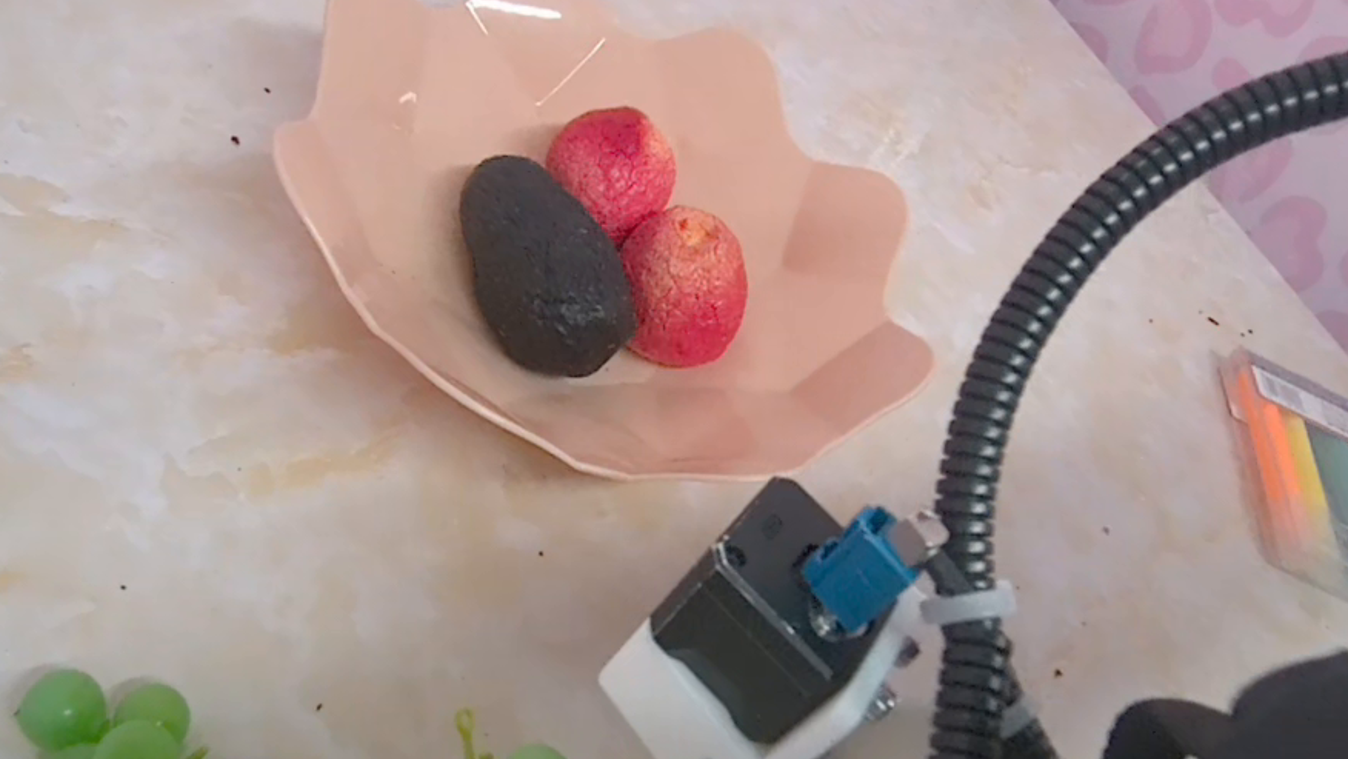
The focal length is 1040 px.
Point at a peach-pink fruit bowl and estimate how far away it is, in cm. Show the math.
Pixel: (788, 411)
Endpoints: (312, 104), (933, 370)
Size in pixels = √((933 - 312)² + (370 - 104)²) = 676 px
Real size ≈ 23.8 cm
Depth = focal length × real size / size in pixels = 1040 × 23.8 / 676 = 36.6 cm
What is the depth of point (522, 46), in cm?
43.7
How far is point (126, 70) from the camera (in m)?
0.41
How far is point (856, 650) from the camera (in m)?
0.18
